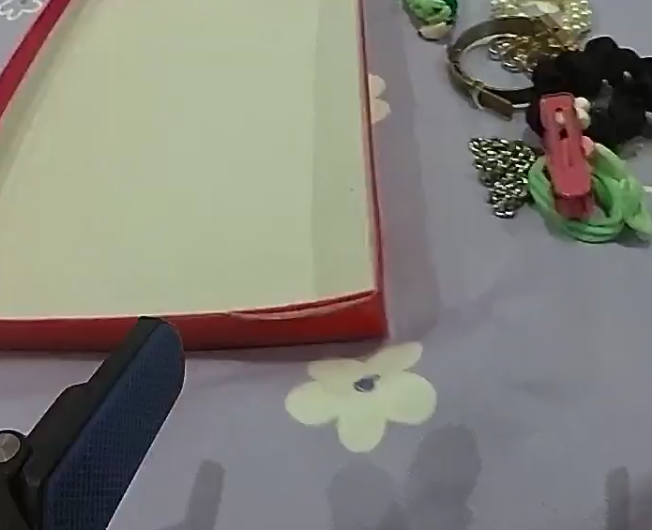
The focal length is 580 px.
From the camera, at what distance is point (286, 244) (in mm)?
226

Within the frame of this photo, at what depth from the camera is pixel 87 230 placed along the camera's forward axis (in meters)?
0.247

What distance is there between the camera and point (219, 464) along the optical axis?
15.7 cm

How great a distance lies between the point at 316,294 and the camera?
21.2 centimetres

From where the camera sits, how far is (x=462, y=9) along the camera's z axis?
297 millimetres

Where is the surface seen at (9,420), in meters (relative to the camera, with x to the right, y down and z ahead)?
(-0.106, 0.055, 0.168)

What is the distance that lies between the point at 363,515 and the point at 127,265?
14.3 centimetres

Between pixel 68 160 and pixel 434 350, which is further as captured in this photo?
pixel 68 160

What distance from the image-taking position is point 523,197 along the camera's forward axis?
0.712 feet

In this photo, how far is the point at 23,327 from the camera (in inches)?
7.56

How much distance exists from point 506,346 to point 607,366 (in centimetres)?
3.3

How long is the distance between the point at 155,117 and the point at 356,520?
0.218m

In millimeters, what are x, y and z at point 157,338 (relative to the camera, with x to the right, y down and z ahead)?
(-33, 15, 108)

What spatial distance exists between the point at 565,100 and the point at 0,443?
0.730 feet

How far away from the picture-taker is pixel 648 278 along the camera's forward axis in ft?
0.600

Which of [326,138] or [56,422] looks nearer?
[56,422]

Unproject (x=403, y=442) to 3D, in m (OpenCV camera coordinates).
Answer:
(0.020, 0.050, 0.156)

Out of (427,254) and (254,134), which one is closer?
(427,254)

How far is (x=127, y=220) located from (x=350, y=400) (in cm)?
13.8

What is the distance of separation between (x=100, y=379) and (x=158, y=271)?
0.459 ft

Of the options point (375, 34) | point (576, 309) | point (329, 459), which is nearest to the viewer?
point (329, 459)

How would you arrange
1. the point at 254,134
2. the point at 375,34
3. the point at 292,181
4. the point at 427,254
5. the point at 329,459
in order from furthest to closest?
the point at 375,34 → the point at 254,134 → the point at 292,181 → the point at 427,254 → the point at 329,459

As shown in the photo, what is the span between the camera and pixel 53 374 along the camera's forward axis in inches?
7.57
